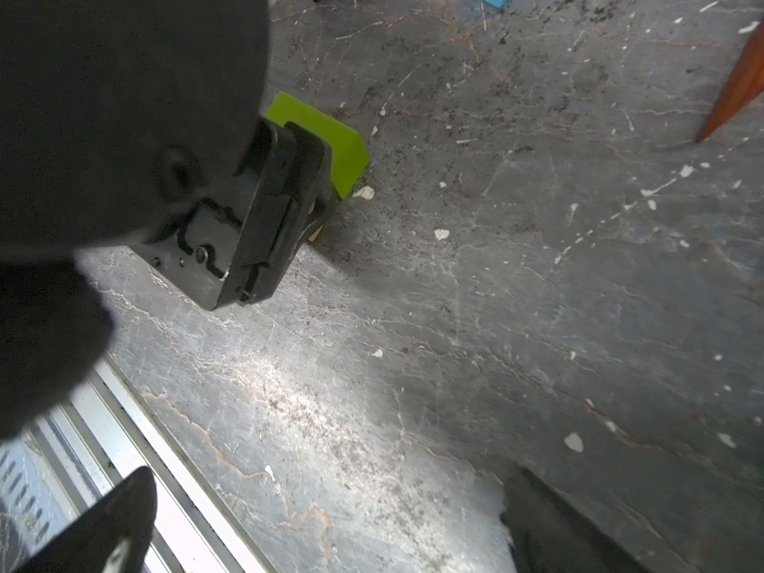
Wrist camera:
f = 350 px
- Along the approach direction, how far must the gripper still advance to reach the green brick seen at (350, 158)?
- Roughly 6 in
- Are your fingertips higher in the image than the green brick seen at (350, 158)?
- No
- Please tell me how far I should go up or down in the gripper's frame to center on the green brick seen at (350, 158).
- Up 2 in
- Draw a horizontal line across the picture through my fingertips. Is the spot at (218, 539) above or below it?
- Below
